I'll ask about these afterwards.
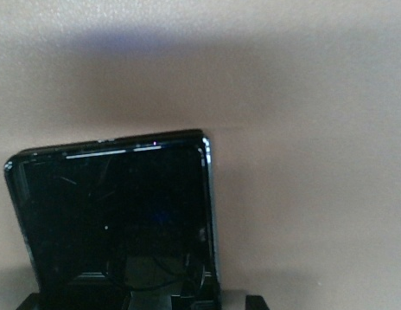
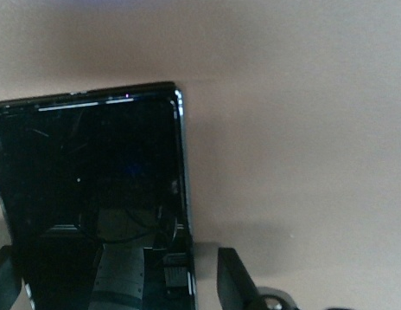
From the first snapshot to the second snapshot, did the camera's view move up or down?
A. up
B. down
B. down
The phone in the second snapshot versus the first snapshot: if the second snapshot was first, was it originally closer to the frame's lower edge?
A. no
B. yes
A. no
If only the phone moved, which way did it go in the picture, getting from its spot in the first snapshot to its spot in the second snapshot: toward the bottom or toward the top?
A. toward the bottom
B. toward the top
B. toward the top
